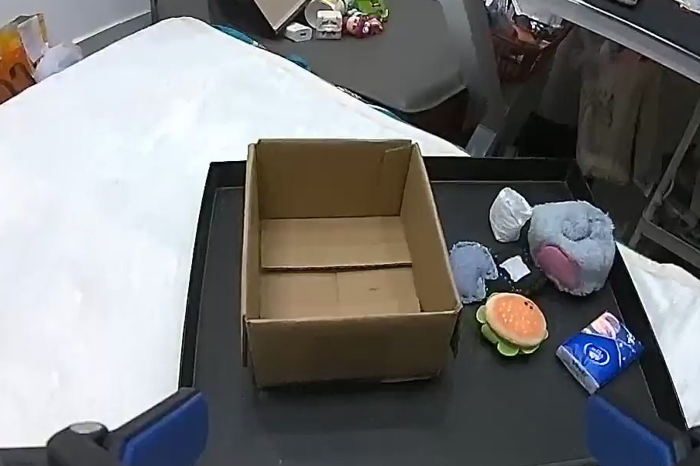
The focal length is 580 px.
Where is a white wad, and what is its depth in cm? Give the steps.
Position in the image: (511, 214)
Edges: (495, 238), (520, 194)
Span in pixels = √((520 - 495)² + (238 - 194)²) = 51 px
True span ≈ 5.0 cm
Depth = focal length · true span / span in pixels = 580 · 5.0 / 51 = 56.9 cm
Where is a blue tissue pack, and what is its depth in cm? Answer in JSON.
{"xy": [600, 352], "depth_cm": 47.2}
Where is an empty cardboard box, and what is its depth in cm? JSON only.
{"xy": [341, 267], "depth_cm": 51.7}
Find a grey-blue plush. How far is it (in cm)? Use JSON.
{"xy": [573, 244], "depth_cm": 50.2}
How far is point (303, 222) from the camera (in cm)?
54.8
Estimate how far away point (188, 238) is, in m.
0.534
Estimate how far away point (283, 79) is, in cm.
73.6
